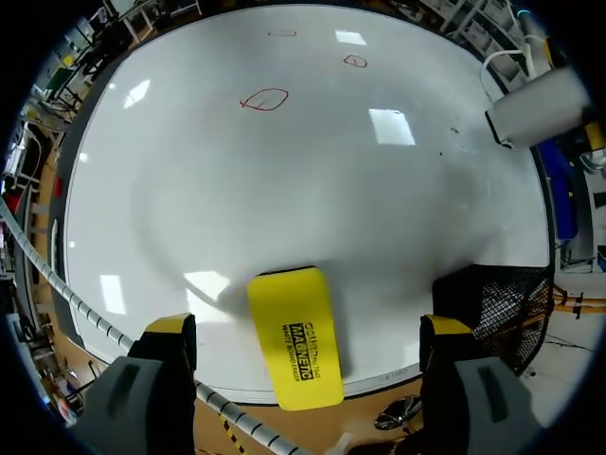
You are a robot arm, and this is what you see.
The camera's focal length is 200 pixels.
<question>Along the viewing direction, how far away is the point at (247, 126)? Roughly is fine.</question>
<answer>It's roughly 0.15 m from the lens.</answer>
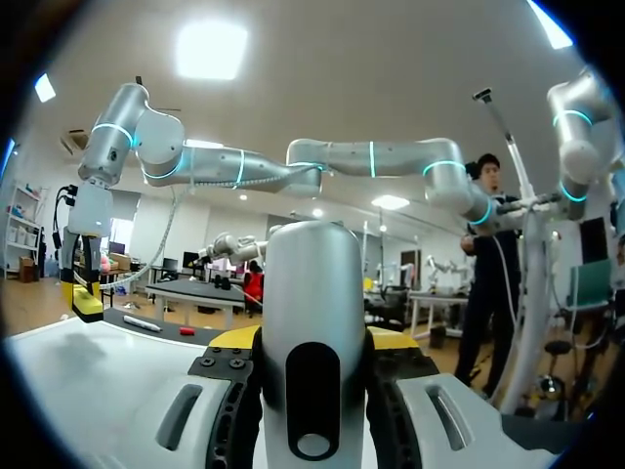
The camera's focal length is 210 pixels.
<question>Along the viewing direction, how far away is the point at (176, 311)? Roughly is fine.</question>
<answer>It's roughly 3.13 m from the lens.</answer>
